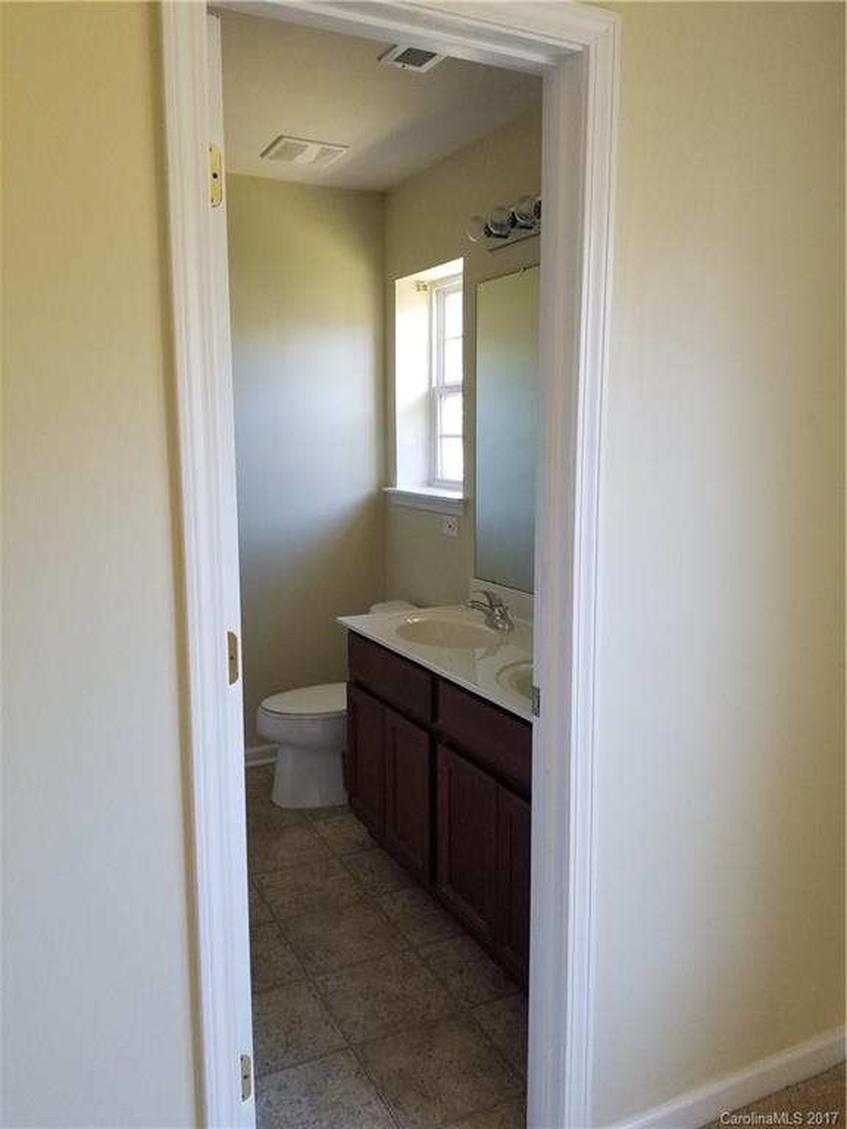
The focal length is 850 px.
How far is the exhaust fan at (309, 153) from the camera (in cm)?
317.0
